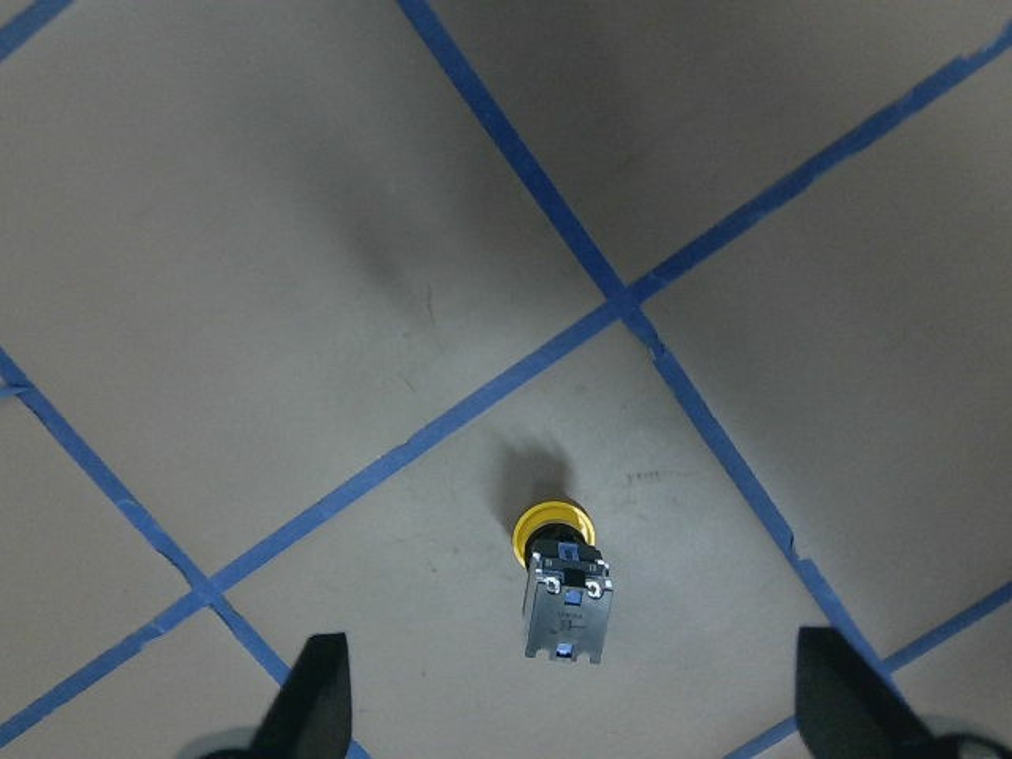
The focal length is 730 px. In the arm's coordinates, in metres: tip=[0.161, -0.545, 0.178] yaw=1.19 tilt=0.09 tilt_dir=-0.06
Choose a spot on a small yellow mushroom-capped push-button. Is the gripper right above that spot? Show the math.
Small yellow mushroom-capped push-button: at (560, 593)
Going straight down, the gripper lands at: (528, 428)
Offset right in the image ≈ 0.008 m
Offset up in the image ≈ -0.046 m
Image right, in the arm's axes = (cos(yaw), sin(yaw)) = (cos(1.19), sin(1.19)) = (0.372, 0.928)
Image up, in the arm's axes = (-sin(yaw), cos(yaw)) = (-0.928, 0.372)
Move = offset right × image right + offset up × image up = 0.008 × (0.372, 0.928) + (-0.046) × (-0.928, 0.372) = (0.046, -0.010) m
New position = tip + move = (0.161, -0.545) + (0.046, -0.010) = (0.207, -0.555) m
Distance to move = √(0.046² + (-0.010)²) = 0.047 m
Lined up (within 0.02 m)? 0.047 ≥ 0.02, so no
